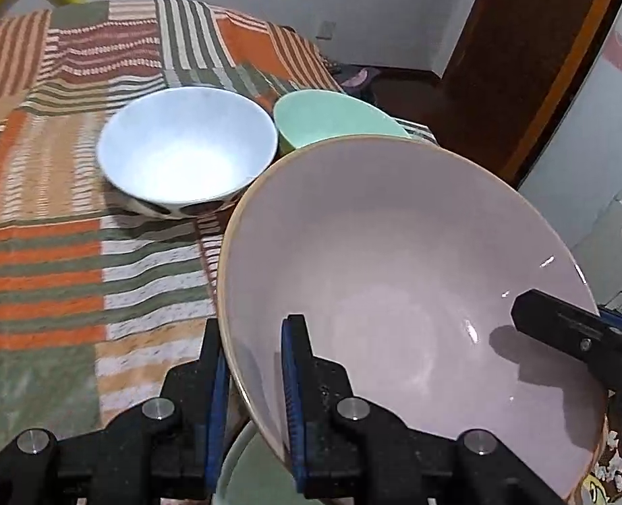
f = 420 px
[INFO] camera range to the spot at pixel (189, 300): 27.0cm
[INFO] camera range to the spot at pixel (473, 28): 190.8cm
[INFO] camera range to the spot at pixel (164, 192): 33.0cm
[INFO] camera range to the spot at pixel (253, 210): 13.1cm
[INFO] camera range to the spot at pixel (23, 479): 5.1cm
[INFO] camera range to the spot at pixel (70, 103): 42.9cm
